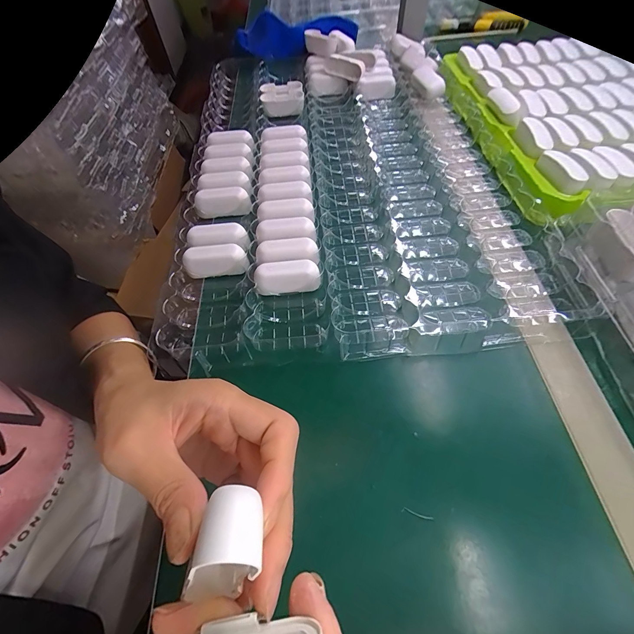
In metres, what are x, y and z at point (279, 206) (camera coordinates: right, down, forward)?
(-0.041, -0.122, 0.349)

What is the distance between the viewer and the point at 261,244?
0.324 m

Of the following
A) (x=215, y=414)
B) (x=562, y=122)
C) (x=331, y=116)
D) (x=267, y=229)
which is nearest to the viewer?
(x=215, y=414)

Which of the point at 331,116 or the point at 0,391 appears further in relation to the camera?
the point at 331,116

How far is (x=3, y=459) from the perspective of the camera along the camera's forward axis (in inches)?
7.22

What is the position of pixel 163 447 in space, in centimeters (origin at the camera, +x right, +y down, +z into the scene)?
(-7.3, 6.2, 15.1)

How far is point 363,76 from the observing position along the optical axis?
50.6 centimetres

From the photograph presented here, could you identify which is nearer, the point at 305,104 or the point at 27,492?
the point at 27,492

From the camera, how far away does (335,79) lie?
1.703 ft

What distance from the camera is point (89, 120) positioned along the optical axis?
669 mm

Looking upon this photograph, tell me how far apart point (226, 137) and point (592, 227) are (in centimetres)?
43.0

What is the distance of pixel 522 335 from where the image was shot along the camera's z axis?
27.7 centimetres

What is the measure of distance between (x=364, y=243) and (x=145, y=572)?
14.88 inches

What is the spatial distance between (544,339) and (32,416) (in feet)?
1.272

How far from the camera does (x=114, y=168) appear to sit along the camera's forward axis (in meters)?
0.761

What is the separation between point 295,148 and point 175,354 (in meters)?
0.299

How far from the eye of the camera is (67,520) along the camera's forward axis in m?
0.242

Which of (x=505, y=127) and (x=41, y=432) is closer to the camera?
(x=41, y=432)

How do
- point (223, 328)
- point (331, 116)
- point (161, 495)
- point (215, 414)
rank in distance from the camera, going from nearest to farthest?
1. point (161, 495)
2. point (215, 414)
3. point (223, 328)
4. point (331, 116)

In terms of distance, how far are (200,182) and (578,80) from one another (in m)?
0.545

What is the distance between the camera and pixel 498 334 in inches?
11.00

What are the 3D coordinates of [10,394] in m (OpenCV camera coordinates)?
(-0.185, 0.047, 0.192)

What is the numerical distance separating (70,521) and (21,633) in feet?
0.256
